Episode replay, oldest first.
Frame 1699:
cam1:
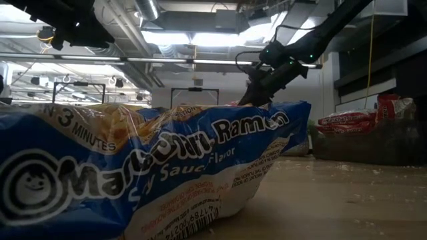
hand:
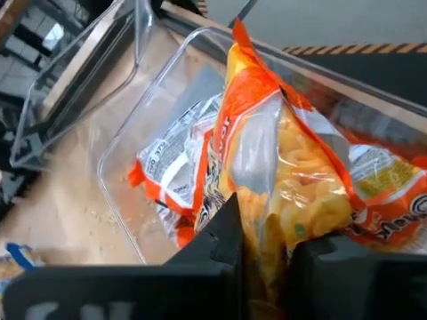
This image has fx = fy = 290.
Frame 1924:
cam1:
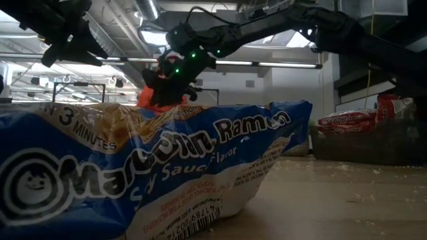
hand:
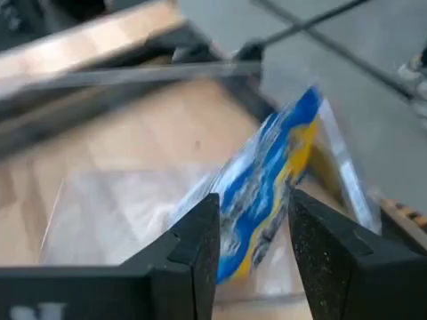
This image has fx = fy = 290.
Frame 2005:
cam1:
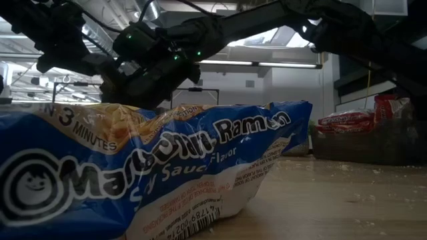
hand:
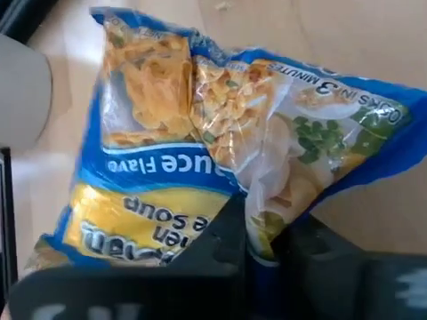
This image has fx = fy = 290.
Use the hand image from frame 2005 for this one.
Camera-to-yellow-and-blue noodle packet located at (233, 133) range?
It's about 91 mm away.
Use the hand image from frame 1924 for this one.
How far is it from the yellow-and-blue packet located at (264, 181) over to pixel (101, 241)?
roughly 156 mm
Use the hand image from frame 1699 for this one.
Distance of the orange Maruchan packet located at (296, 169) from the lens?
The camera is 84 mm from the orange Maruchan packet located at (296, 169).
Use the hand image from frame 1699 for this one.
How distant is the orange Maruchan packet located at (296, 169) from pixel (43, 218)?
515 mm or so.
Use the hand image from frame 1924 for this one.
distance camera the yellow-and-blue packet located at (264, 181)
Around 171 mm.
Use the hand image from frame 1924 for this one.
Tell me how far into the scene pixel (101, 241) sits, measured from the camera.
The depth is 246 mm.
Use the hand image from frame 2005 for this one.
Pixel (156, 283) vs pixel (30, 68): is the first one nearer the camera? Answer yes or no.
yes
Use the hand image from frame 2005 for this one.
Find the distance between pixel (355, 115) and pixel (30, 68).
approx 278 mm
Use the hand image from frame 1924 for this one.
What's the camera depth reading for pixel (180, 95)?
The camera is 346 mm from pixel (180, 95).
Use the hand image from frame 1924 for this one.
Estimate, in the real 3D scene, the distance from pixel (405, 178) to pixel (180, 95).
Around 1305 mm.
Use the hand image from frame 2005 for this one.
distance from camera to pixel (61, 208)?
Somewhere near 245 mm.
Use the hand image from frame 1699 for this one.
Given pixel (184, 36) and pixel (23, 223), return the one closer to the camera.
That would be pixel (184, 36).
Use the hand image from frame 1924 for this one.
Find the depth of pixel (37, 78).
I'd say 348 mm.
